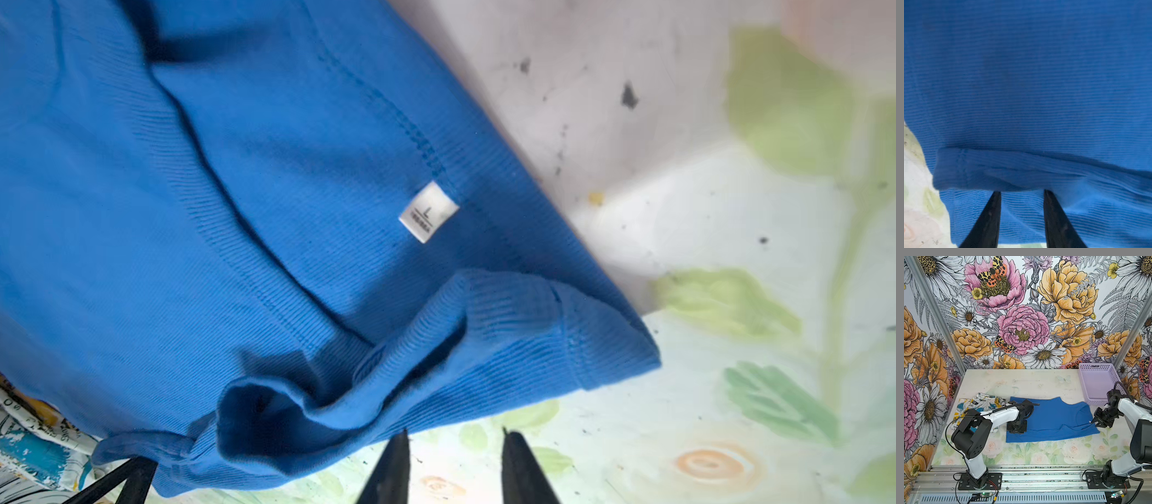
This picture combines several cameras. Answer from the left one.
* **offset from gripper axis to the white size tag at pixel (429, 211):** Left 0.7 cm, then up 4.4 cm
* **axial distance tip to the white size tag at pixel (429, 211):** 4.5 cm
